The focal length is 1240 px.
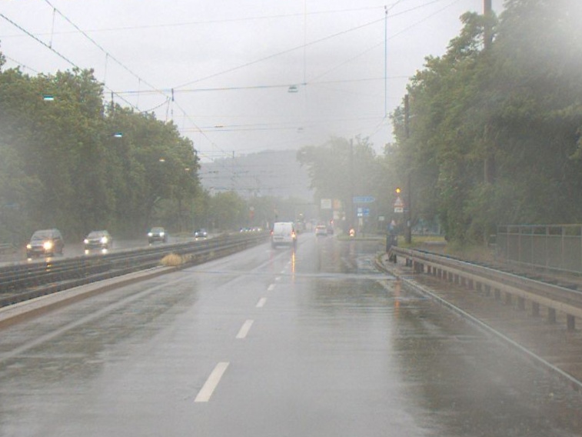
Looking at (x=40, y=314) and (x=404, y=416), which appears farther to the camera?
(x=40, y=314)

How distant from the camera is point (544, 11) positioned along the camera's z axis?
138ft

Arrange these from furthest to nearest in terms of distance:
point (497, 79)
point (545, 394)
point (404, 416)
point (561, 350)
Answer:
point (497, 79)
point (561, 350)
point (545, 394)
point (404, 416)

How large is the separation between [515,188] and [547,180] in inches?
55.3

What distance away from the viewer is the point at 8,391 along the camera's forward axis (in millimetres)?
11460

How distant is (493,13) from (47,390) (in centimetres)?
3713

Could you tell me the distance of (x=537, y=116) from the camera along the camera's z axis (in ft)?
133

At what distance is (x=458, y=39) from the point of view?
155ft

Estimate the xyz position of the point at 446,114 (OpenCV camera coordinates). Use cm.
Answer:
(582, -374, 4638)

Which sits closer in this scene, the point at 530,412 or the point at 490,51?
the point at 530,412

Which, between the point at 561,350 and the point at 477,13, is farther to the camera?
the point at 477,13

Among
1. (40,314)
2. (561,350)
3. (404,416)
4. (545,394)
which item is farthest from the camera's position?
(40,314)

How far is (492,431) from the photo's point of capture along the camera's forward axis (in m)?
9.24

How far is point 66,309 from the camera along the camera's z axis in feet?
69.4

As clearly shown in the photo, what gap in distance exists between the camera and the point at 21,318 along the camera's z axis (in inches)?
755

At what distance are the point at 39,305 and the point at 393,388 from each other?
10442mm

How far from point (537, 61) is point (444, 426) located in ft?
113

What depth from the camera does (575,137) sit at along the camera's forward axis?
42826 mm

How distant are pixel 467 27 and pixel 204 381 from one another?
36605mm

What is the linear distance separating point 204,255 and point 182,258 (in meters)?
9.39

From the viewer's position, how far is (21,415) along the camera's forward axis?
33.4ft

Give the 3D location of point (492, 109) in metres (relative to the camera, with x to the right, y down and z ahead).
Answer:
(8.00, -4.11, 49.10)

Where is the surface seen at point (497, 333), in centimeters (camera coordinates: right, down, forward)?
(289, 154, 1730)
